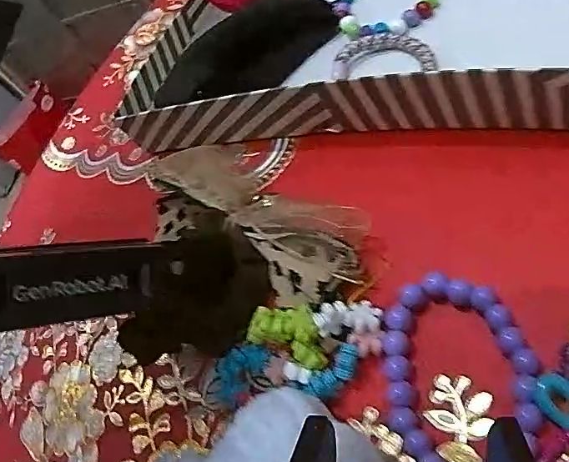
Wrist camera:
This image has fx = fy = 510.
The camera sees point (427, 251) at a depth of 19.0 cm.
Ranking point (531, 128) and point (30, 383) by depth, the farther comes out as point (30, 383).
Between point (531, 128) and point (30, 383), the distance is 30.9 cm.
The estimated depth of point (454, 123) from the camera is 20.6 cm.
